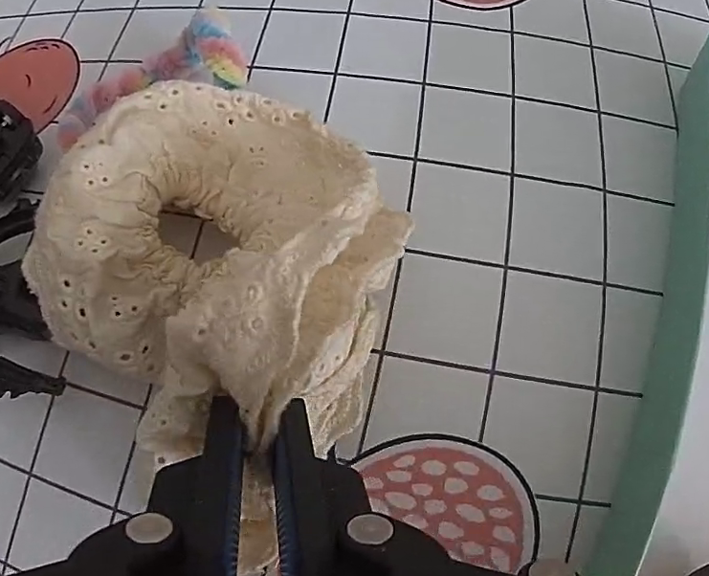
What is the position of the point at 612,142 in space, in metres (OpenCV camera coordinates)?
(0.106, -0.055, 0.215)

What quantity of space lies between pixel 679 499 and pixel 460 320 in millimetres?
99

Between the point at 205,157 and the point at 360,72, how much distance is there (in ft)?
0.352

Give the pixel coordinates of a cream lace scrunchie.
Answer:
(144,198)

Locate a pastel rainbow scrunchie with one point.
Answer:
(207,50)

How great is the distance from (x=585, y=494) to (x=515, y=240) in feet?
0.294

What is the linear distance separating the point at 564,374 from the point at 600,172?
8.0 centimetres

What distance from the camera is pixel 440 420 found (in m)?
0.180

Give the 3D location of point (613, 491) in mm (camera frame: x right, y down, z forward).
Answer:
(86, 65, 169)

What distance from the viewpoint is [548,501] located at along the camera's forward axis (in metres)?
0.170

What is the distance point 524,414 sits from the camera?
181mm

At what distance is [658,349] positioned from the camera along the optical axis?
0.177 m

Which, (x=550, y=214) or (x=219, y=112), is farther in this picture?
(x=550, y=214)

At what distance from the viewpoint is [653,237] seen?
0.200 m

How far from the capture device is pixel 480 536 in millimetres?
167

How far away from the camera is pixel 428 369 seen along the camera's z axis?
0.187 m

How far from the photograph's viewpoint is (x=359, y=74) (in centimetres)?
22.9

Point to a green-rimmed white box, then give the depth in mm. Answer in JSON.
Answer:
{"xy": [688, 255], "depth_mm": 177}
